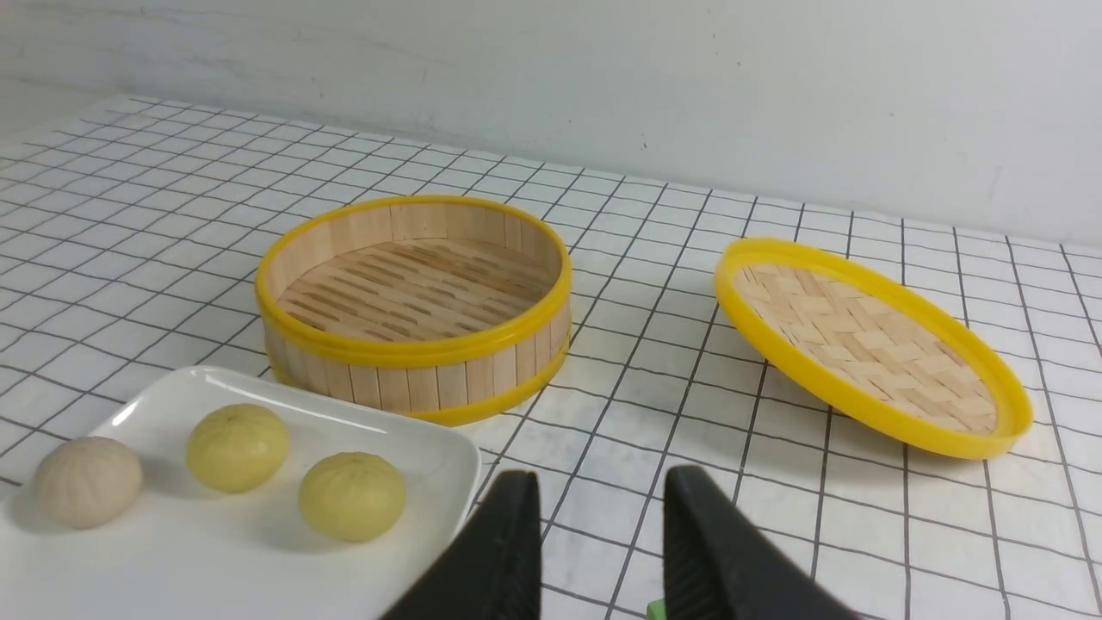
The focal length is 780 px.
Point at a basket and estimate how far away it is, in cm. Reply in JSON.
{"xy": [415, 285], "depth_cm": 61.0}
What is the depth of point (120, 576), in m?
0.403
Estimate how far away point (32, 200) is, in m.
0.796
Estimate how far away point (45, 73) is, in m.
1.109
